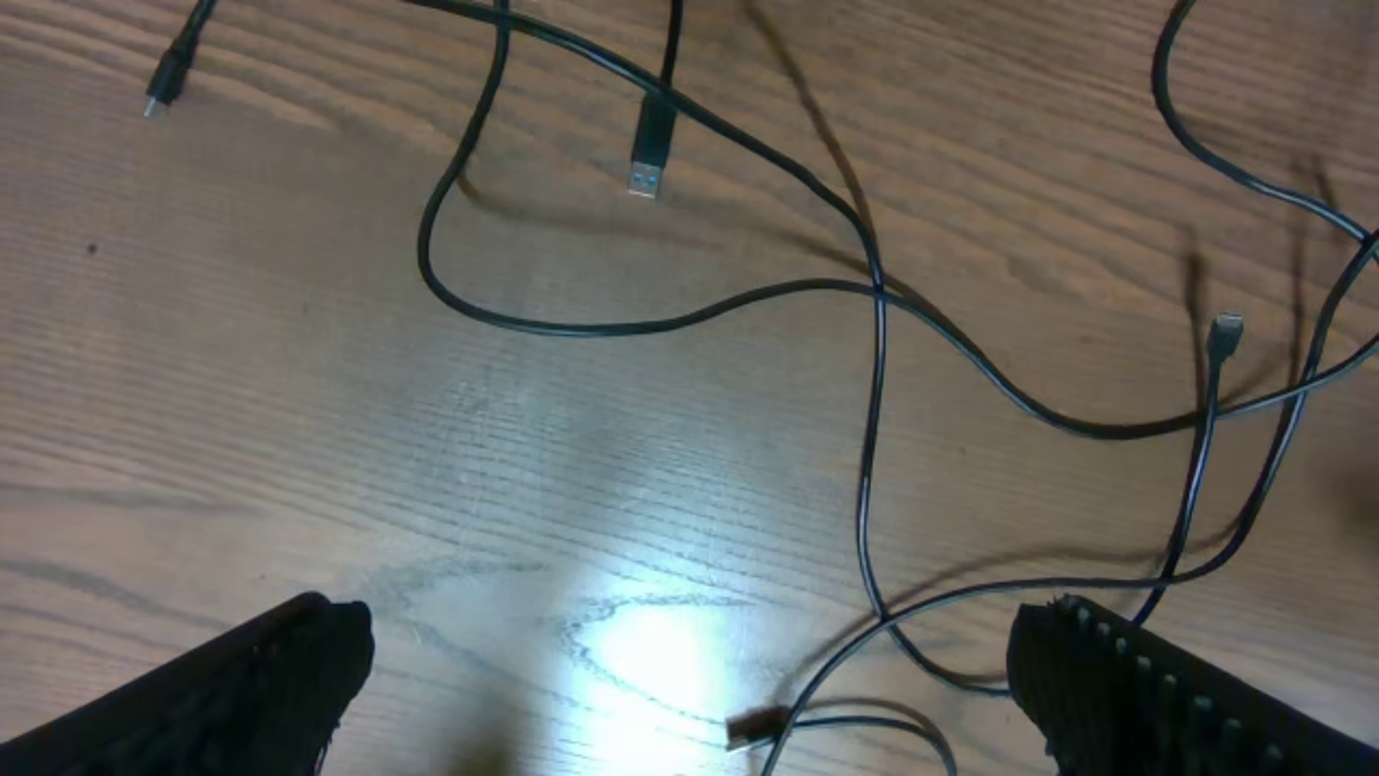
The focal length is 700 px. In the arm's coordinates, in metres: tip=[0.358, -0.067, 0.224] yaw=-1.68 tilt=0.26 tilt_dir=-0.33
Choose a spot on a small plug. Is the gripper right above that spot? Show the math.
Small plug: pixel (658, 115)
Spot straight below the gripper: (663, 358)
Offset right in the picture ≈ -0.002 m
Offset up in the picture ≈ 0.105 m
Picture right, in the arm's axes = (cos(yaw), sin(yaw)) = (cos(-1.68), sin(-1.68)) = (-0.109, -0.994)
Picture up, in the arm's axes = (-sin(yaw), cos(yaw)) = (0.994, -0.109)
Move = offset right * picture right + offset up * picture up = -0.002 * (-0.109, -0.994) + 0.105 * (0.994, -0.109) = (0.105, -0.009) m
Target = tip + move = (0.358, -0.067) + (0.105, -0.009) = (0.463, -0.076) m
Distance to move = sqrt(0.105^2 + (-0.009)^2) = 0.105 m
Lined up (within 0.02 m)? 0.105 >= 0.02, so no
